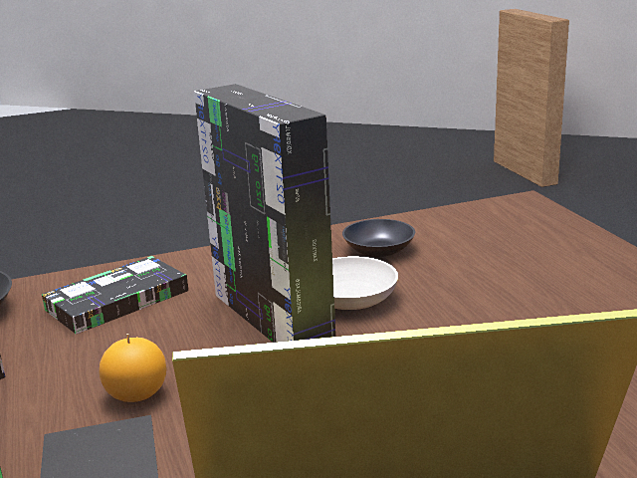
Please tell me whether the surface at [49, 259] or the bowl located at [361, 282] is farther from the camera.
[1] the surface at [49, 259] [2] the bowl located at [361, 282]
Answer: 1
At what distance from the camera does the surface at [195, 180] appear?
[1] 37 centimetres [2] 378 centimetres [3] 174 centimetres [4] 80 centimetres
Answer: 2
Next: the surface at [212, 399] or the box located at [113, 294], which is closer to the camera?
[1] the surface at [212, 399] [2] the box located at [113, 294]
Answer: 1
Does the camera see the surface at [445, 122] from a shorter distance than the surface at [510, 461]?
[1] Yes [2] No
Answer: 2
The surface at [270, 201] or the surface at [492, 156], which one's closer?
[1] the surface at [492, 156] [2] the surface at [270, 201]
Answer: 2
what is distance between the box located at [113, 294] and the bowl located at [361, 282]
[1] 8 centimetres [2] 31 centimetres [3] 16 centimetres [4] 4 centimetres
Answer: 2
